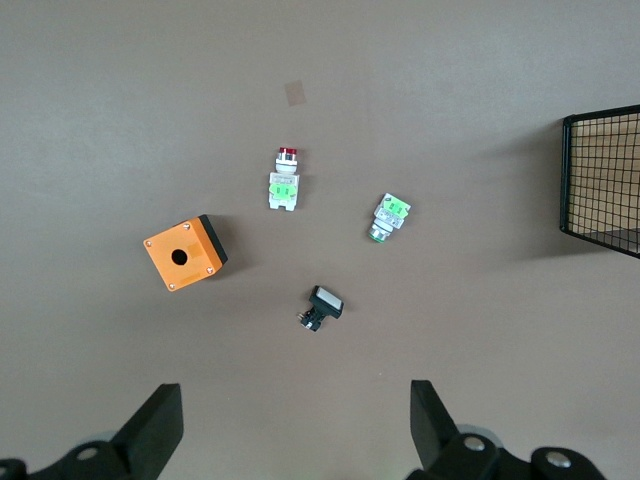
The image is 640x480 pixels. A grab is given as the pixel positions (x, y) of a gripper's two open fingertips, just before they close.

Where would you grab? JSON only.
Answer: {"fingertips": [[300, 298], [346, 319]]}

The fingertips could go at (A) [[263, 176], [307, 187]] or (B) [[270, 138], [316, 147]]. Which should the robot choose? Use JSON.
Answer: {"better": "A", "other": "slips"}

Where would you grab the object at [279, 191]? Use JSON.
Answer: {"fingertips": [[264, 177], [306, 180]]}

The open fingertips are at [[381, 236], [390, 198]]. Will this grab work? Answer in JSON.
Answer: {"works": false, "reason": "too_narrow"}

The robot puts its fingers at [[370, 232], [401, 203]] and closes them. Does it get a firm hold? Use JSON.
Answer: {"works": false, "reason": "too_narrow"}

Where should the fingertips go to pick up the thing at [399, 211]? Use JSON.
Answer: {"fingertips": [[367, 208], [403, 227]]}

